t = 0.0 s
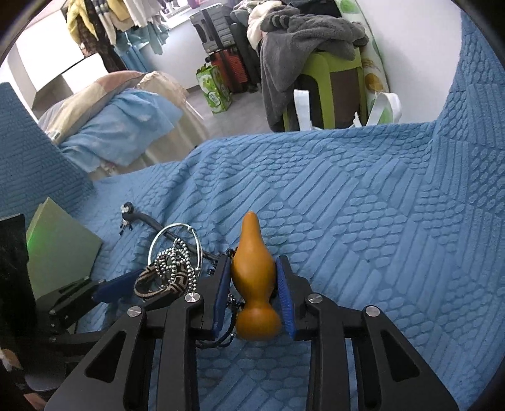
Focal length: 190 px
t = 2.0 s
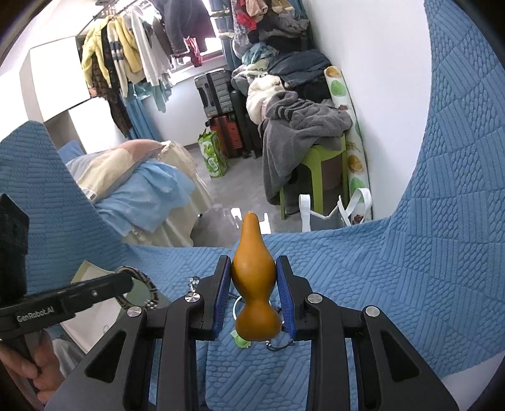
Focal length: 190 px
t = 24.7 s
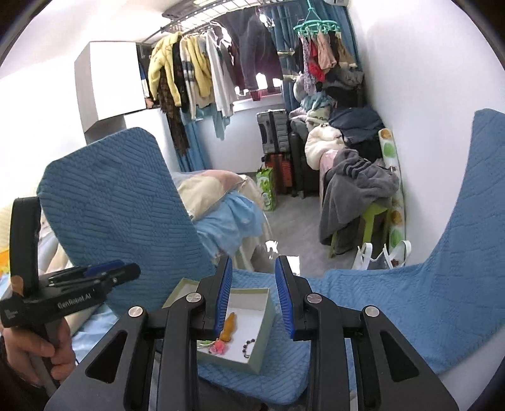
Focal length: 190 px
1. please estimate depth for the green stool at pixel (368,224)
76.5 cm
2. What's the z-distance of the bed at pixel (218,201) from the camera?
72.5 cm
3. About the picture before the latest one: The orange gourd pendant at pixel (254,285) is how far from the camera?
10.5 cm
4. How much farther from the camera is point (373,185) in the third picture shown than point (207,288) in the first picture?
60.7 cm
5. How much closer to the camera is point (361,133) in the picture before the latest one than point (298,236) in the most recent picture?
65.4 cm
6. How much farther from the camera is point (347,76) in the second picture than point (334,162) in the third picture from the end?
46.1 cm
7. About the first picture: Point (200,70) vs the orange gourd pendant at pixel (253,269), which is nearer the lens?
the orange gourd pendant at pixel (253,269)
